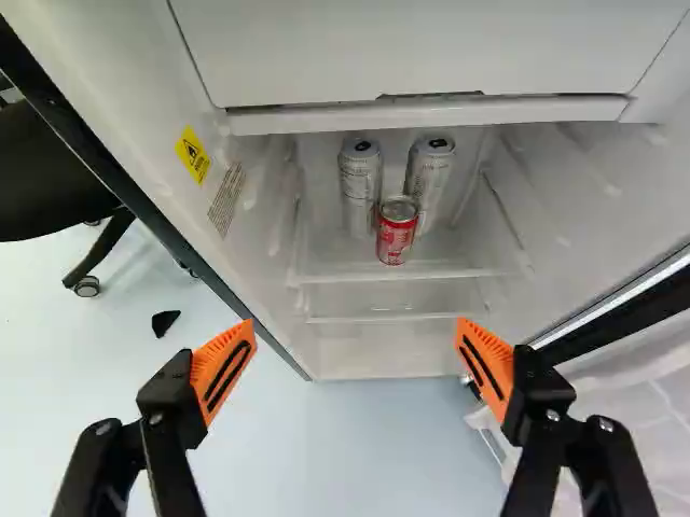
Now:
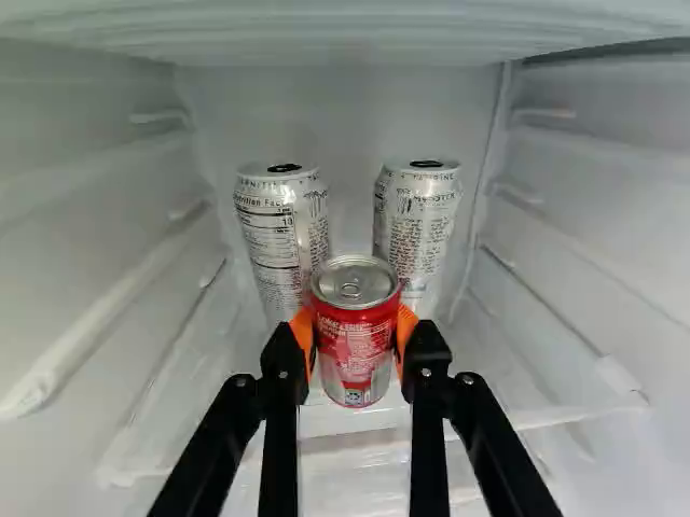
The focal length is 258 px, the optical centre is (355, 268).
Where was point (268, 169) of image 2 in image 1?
[355, 148]
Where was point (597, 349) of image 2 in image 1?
[522, 246]
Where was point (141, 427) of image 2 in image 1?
[293, 268]
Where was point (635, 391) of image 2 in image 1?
[529, 266]
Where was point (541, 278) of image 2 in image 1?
[507, 202]
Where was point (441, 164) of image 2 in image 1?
[446, 143]
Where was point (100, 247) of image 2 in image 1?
[276, 187]
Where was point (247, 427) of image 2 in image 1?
on the gripper
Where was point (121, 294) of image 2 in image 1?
[282, 208]
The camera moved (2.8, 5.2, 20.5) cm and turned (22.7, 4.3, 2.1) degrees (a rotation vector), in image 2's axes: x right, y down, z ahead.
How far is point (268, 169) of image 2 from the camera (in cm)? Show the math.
In image 1: (355, 148)
Lens distortion: small
Without the rotation = (355, 148) rotated by (-22.7, -4.3, -2.1) degrees = (334, 258)
Parallax in y = 258 - 169 = 89 px
Pixels from centre = 258 - 268 = -10 px
Depth = (focal length * move down - pixels from centre * move ahead) / parallax = (258 * 5.2 - (-10) * 20.5) / 89 = (1341.6 - (-205)) / 89 = 1546.6 / 89 = 17.4 cm
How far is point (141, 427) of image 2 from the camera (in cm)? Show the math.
In image 1: (293, 268)
Lens distortion: small
Without the rotation = (293, 268) rotated by (-22.7, -4.3, -2.1) degrees = (268, 380)
Parallax in x = 268 - 141 = 127 px
Pixels from centre = 268 - 355 = -87 px
Depth = (focal length * move right - pixels from centre * move ahead) / parallax = (258 * 2.8 - (-87) * 20.5) / 127 = (722.4 - (-1783.5)) / 127 = 2505.9 / 127 = 19.7 cm
